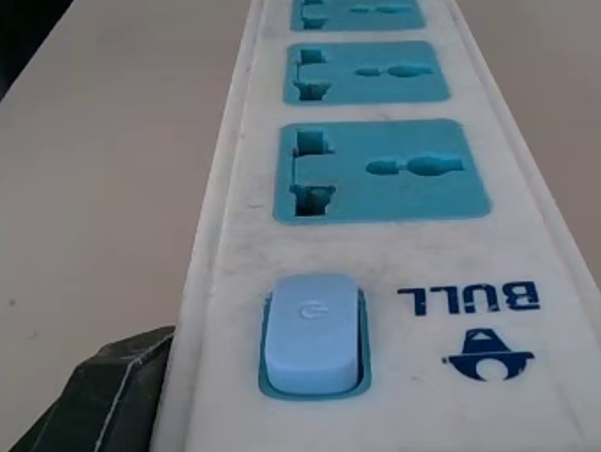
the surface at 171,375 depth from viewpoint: 0.08m.
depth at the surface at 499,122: 0.13m.
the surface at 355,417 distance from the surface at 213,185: 0.05m.
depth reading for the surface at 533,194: 0.11m.
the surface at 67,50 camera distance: 0.25m.
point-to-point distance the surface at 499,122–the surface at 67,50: 0.18m.
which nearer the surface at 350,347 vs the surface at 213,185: The surface at 350,347.
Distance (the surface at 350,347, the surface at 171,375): 0.02m.
